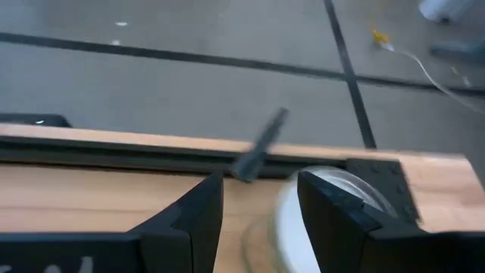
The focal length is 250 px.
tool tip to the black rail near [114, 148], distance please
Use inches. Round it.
6 in away.
